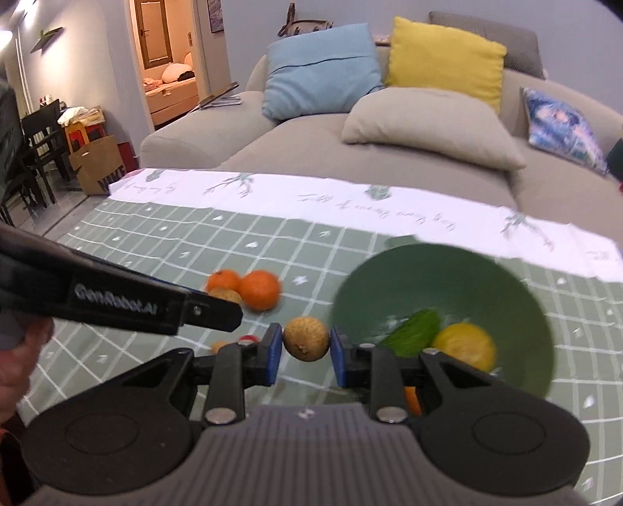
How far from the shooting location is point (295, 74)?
88.7 centimetres

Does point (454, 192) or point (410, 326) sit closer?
point (410, 326)

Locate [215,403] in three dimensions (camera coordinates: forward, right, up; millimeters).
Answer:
(61, -21, -33)

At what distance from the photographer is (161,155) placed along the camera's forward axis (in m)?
0.732

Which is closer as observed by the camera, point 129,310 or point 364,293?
point 129,310

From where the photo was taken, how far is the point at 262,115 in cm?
92.2

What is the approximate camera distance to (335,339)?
120 mm

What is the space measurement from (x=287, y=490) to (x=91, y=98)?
272.7 cm

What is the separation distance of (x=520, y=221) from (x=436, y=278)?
29.9 cm

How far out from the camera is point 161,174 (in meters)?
0.670

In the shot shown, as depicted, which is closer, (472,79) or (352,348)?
(352,348)

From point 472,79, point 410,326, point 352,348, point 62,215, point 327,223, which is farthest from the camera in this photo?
point 62,215

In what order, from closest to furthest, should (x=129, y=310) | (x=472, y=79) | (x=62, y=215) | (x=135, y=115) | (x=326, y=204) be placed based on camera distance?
(x=129, y=310), (x=326, y=204), (x=472, y=79), (x=62, y=215), (x=135, y=115)

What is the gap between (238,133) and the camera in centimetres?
80.8

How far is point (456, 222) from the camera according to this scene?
0.423 meters

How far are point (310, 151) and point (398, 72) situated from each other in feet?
1.770

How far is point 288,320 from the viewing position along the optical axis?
12.30 inches

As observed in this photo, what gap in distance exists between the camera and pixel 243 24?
1100 mm

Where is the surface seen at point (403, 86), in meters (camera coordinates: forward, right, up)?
(0.839, 0.333, 0.610)

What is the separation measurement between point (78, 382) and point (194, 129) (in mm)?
738

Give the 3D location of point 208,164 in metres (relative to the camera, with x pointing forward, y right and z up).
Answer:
(0.715, -0.260, 0.261)

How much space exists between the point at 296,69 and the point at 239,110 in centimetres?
26.6

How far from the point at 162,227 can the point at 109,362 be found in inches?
10.69
